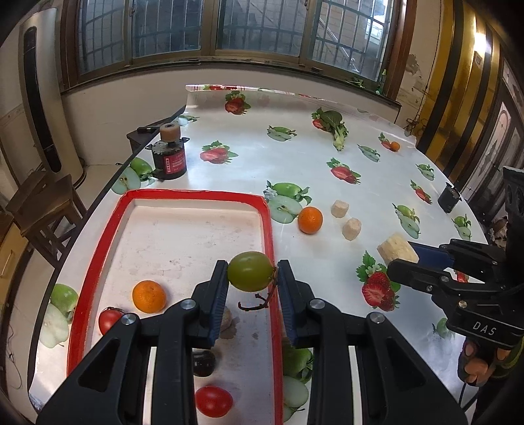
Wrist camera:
In image terms, which way, left or right, should the gripper shift to go from the green grape at (250, 270) over to the tan chunk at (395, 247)? Answer: right
Panning which way, left or right, would be a mistake if you want the tan chunk centred in the shot? Answer: left
Which way, left or right, should the robot turn its wrist to bring the red-rimmed white tray at (164, 236) to the middle of the picture? Answer: left
In standard image coordinates, is the x value of the red-rimmed white tray at (164, 236) less than half the image width? Answer: yes
